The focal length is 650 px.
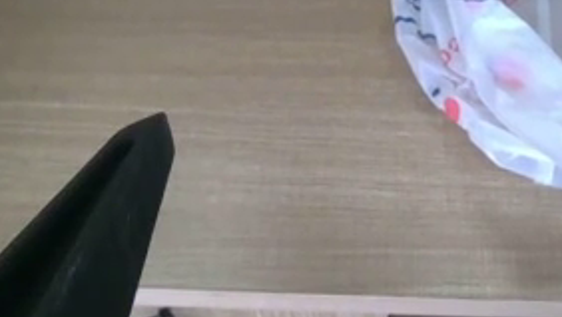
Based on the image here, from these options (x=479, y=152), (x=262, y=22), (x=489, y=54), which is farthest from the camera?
(x=262, y=22)

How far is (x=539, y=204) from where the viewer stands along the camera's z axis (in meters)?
0.40

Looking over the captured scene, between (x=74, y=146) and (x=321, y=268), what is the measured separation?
7.27 inches

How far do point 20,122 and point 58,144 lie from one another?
35 millimetres

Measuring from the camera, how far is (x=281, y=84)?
1.511 feet

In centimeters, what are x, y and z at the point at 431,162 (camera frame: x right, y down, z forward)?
(9.9, 0.4, 41.8)

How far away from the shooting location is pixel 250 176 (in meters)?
0.42

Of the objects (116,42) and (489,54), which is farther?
(116,42)

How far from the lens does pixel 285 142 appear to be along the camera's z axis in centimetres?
43.5

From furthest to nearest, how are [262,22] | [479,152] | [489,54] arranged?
[262,22] > [479,152] > [489,54]

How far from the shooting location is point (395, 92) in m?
0.45

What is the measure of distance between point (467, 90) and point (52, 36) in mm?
303

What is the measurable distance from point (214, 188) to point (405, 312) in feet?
0.46

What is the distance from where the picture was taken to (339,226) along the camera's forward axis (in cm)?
39.9

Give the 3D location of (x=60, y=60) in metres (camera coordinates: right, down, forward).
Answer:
(-0.154, -0.069, 0.488)

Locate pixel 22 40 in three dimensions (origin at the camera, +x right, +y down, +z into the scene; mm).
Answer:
(-185, -85, 502)

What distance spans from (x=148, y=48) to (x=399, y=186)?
8.27 inches

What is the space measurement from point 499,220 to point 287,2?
231 millimetres

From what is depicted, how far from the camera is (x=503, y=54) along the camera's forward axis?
1.221 feet

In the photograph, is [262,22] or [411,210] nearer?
[411,210]

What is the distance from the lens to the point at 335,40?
0.48 meters

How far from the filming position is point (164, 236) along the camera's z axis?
1.337ft

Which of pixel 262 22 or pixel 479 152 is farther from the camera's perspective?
pixel 262 22
